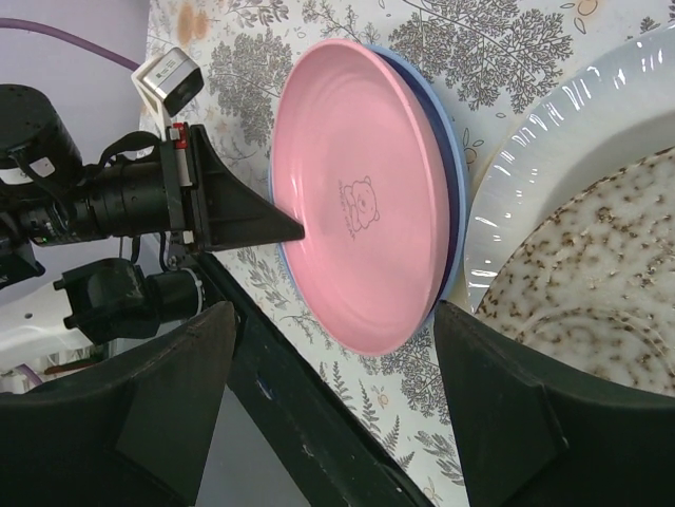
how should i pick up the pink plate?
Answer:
grip it gently by the rim
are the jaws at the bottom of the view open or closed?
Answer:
open
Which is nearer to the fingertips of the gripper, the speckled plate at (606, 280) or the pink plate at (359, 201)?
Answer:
the speckled plate
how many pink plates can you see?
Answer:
just one
